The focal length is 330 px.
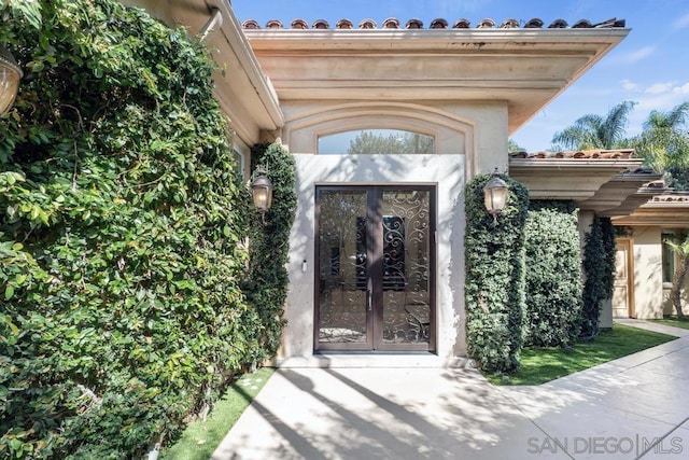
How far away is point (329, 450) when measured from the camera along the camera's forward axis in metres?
3.63

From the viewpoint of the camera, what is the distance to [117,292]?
8.81 ft

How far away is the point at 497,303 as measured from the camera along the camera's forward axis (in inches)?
238

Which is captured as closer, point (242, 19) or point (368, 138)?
point (242, 19)

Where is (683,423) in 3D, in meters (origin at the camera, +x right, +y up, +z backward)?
(4.32, -2.48, -4.15)

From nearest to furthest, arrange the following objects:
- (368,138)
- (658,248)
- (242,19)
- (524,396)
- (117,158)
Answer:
(117,158), (524,396), (242,19), (368,138), (658,248)

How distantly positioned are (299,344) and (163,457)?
132 inches

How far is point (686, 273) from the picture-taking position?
12336mm

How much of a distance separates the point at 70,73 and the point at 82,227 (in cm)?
120

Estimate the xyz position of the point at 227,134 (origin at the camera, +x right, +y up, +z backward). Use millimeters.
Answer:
(-1415, 1161, -3939)

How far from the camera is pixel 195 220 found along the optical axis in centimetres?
333

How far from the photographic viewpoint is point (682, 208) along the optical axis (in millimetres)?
11391

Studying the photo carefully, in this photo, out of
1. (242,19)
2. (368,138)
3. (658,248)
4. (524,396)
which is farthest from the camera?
(658,248)

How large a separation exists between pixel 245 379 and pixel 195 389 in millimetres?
2401

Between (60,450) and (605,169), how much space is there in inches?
387

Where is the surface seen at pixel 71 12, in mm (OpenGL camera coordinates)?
(-1764, 1406, -2102)

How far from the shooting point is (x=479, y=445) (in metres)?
3.74

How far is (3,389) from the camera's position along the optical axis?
194 cm

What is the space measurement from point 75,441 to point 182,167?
2.34 metres

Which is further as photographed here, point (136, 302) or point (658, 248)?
point (658, 248)

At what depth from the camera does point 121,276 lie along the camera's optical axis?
2754mm

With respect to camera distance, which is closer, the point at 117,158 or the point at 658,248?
the point at 117,158

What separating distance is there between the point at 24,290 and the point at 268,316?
14.0 ft
